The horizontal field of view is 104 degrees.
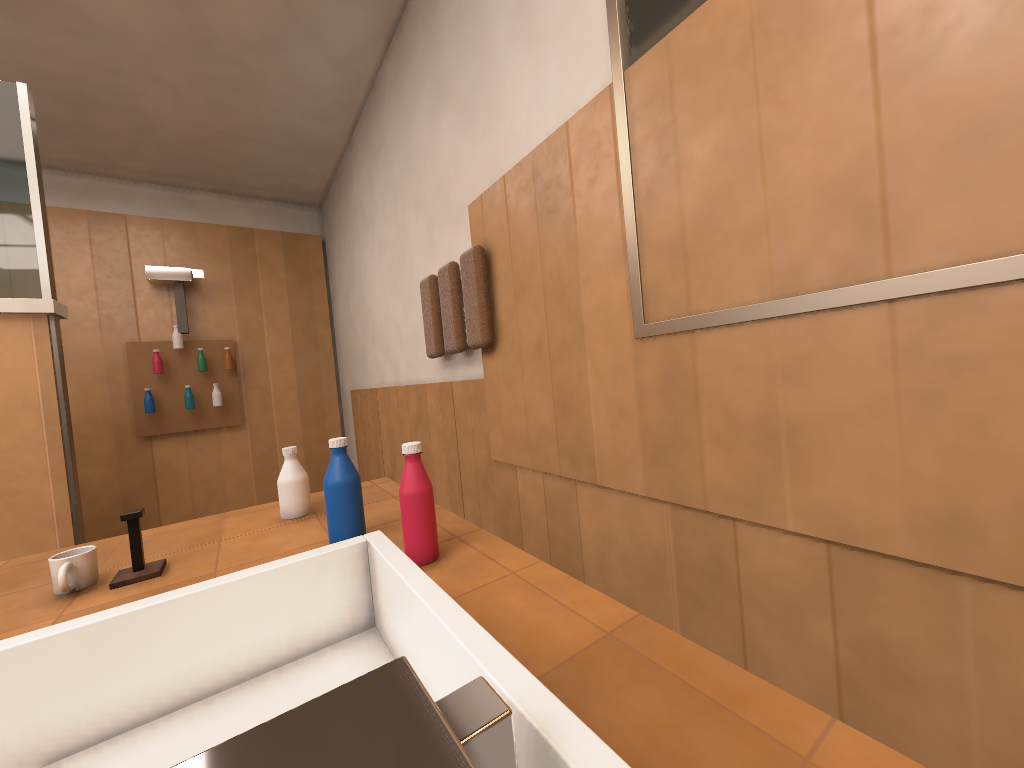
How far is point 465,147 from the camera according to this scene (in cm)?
153.1

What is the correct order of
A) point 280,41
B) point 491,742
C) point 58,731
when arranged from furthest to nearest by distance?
1. point 280,41
2. point 58,731
3. point 491,742

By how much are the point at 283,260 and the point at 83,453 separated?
1.994 m

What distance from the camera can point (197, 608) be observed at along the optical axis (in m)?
0.399

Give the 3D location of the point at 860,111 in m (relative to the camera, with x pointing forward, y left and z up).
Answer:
(0.569, -0.496, 0.387)

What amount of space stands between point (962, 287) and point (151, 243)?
426.9 cm

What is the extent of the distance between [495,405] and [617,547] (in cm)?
64.0

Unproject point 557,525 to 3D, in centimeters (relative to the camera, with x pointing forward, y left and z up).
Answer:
(123.9, -14.1, -43.8)

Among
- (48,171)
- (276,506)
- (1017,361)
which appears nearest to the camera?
(1017,361)

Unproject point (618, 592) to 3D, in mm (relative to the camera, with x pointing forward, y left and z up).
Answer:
(1052, -280, -548)

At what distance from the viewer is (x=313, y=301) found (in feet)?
11.977

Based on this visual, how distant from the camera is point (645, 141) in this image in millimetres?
857

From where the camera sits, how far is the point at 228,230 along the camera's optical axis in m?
3.310

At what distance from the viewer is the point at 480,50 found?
139.0 cm

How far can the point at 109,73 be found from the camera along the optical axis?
6.803 feet

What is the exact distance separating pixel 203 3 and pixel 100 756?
263.6cm

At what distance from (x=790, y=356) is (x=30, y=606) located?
1.347m

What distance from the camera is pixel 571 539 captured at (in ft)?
3.905

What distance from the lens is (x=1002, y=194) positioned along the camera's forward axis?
0.472m

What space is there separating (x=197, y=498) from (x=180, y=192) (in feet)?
8.039

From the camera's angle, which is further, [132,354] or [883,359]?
[132,354]

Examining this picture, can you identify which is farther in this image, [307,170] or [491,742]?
[307,170]

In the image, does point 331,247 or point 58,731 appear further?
point 331,247
